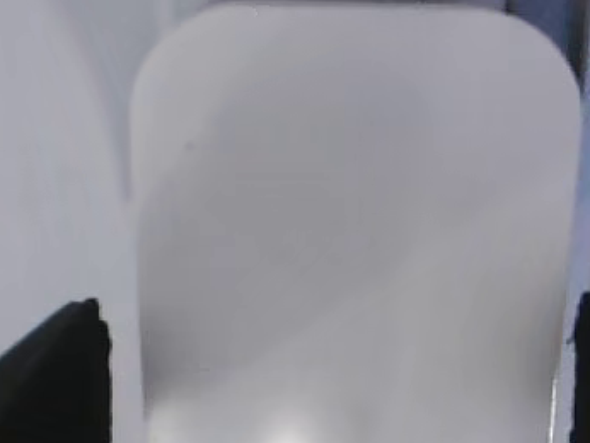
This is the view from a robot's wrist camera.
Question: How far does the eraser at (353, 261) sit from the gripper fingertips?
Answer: 1.5 cm

